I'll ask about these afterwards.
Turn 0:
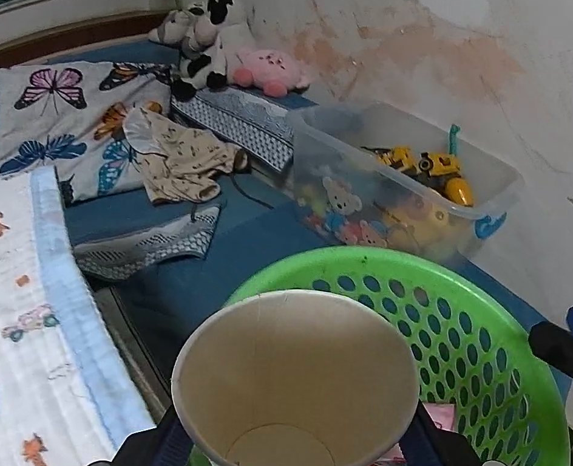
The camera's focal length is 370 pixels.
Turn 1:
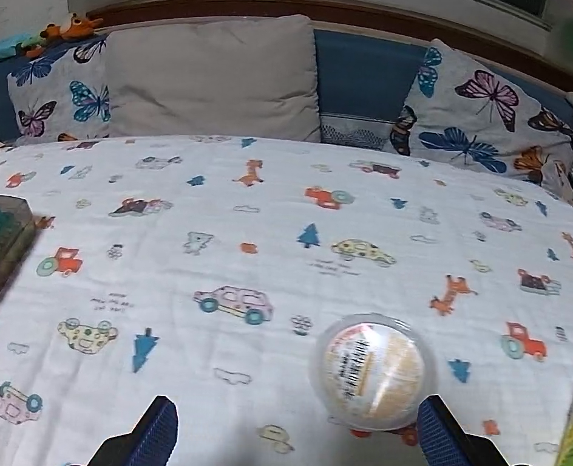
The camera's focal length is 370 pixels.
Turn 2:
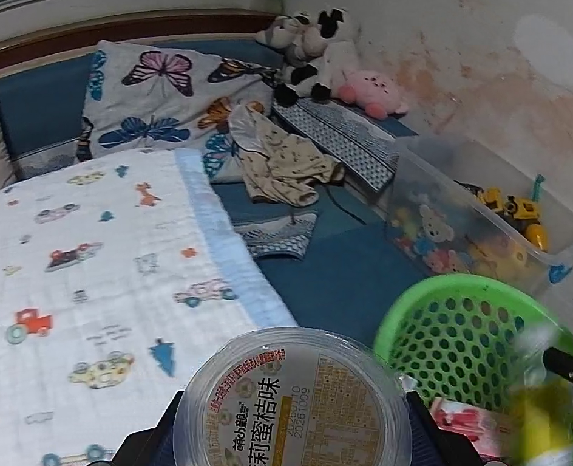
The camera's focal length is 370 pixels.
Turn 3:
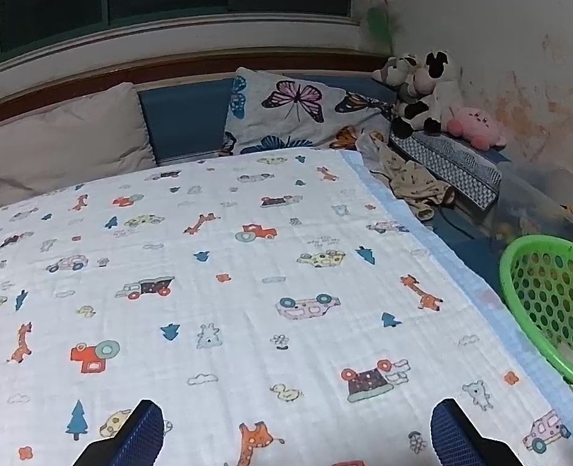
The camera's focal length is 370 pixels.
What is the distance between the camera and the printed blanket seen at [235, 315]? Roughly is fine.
30 cm
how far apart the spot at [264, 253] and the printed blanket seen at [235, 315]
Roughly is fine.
10 cm
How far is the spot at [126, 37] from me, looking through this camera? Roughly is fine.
162 cm
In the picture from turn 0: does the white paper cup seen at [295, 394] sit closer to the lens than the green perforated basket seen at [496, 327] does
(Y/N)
Y
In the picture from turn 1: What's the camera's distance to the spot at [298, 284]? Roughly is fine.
27 cm
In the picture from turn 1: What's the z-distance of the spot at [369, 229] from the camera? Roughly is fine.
32 cm
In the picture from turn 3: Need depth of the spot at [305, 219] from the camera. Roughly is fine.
45 cm
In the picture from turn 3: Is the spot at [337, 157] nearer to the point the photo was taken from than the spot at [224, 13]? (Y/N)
Y
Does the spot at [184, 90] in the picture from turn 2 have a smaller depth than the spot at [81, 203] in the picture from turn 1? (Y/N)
N
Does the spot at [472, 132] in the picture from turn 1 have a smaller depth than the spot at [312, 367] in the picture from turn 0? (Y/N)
N
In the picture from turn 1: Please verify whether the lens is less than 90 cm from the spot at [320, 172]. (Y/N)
Y
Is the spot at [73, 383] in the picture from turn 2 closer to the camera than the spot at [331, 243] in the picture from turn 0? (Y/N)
Y
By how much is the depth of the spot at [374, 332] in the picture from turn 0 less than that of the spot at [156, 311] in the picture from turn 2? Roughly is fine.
15 cm
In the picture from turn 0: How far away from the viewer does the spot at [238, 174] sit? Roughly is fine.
103 cm
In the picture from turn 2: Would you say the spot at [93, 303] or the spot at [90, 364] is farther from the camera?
the spot at [93, 303]
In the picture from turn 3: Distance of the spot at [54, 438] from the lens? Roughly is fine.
19 cm
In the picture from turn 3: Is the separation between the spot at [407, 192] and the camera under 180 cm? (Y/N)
Y
